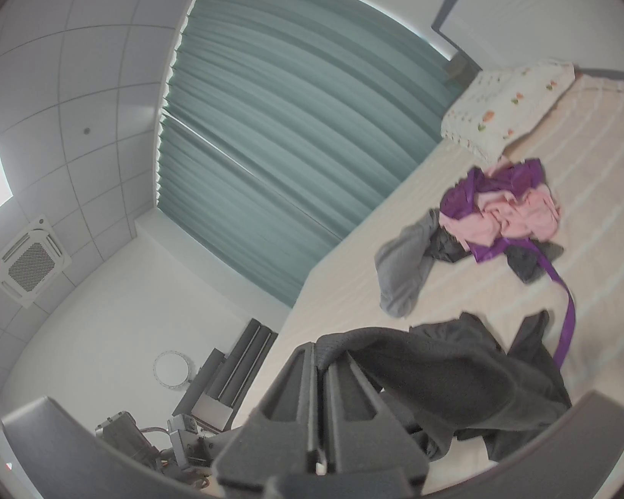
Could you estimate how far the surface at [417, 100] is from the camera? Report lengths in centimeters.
About 104.7 centimeters.
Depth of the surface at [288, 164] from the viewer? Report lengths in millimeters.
Approximately 1656 millimeters.
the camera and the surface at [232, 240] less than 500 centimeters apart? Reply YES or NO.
YES
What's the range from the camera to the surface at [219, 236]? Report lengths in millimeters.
It's roughly 2607 millimeters from the lens.
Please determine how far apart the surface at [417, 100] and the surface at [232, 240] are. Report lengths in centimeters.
~252.5 centimeters
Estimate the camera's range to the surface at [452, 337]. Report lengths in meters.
Close to 0.278 meters.
